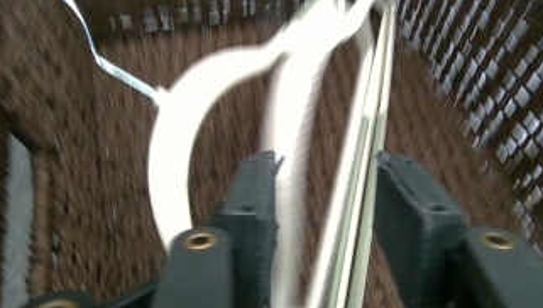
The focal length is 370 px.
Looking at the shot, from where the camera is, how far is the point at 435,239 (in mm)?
72

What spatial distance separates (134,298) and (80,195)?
0.148 meters

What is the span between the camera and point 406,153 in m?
0.255

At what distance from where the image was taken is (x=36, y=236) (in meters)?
0.143

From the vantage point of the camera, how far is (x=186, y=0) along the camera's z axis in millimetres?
282

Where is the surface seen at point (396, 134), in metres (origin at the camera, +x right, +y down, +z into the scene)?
(0.091, -0.014, 0.263)

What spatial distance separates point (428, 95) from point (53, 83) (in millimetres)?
251

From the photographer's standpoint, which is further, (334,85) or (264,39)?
(264,39)

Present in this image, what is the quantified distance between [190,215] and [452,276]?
0.173 m

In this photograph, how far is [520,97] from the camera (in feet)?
0.712

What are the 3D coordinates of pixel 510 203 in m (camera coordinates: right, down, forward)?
(0.159, 0.033, 0.236)

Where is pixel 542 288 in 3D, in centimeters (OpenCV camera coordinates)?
(4.2, 2.1, 5.4)

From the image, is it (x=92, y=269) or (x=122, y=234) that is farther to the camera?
(x=122, y=234)

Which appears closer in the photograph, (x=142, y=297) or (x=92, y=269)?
(x=142, y=297)

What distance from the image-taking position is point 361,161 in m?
0.251

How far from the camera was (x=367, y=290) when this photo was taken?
0.208 metres

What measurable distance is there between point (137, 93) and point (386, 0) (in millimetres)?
224

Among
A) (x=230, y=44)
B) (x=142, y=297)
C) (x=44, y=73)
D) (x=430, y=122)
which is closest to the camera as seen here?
(x=142, y=297)

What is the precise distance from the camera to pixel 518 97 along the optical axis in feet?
0.718

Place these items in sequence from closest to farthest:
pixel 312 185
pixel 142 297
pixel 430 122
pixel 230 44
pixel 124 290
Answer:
pixel 142 297 < pixel 124 290 < pixel 312 185 < pixel 430 122 < pixel 230 44

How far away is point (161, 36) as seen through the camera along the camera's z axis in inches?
11.67

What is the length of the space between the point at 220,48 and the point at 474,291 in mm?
268

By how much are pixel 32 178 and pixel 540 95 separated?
0.854ft
